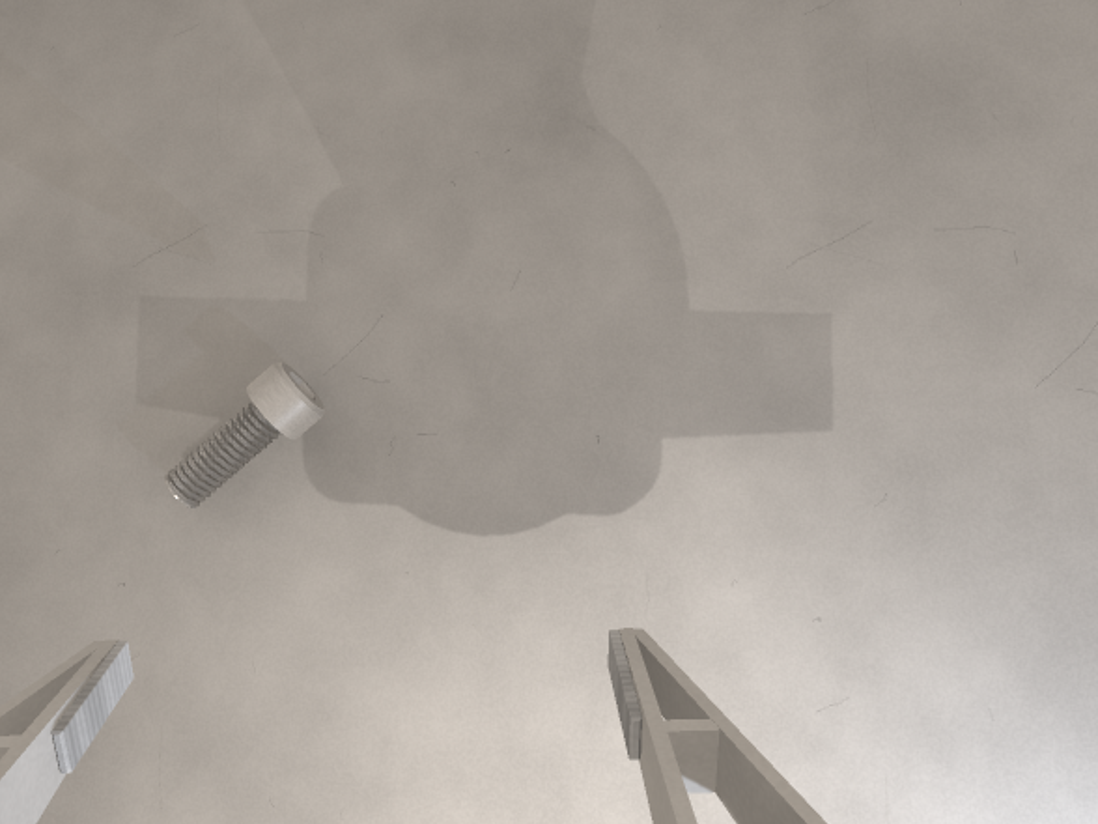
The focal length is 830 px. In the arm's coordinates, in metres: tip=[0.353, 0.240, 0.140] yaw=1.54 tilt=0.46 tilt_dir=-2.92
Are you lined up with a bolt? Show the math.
Bolt: pixel (247, 434)
Where the gripper would land: (455, 602)
Error right in the image ≈ -0.050 m
Error up in the image ≈ 0.043 m
Image right, in the arm's axes = (cos(yaw), sin(yaw)) = (cos(1.54), sin(1.54)) = (0.031, 1.000)
Image up, in the arm's axes = (-sin(yaw), cos(yaw)) = (-1.000, 0.031)
Move = error right × image right + error up × image up = -0.050 × (0.031, 1.000) + 0.043 × (-1.000, 0.031) = (-0.045, -0.049) m
Goal = tip + move = (0.353, 0.240) + (-0.045, -0.049) = (0.308, 0.191) m
Distance to move = √((-0.045)² + (-0.049)²) = 0.067 m
Lined up (within 0.02 m)? 0.067 ≥ 0.02, so no
